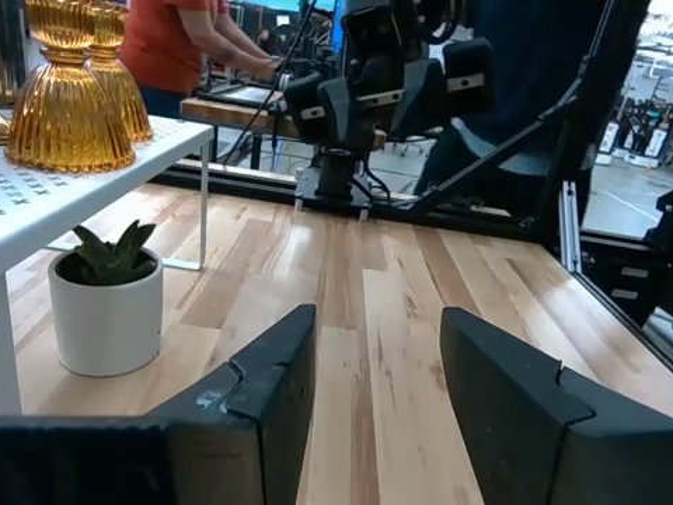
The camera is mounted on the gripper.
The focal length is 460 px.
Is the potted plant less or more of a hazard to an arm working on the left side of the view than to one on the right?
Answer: More
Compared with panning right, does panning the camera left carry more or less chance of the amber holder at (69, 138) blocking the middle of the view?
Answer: More
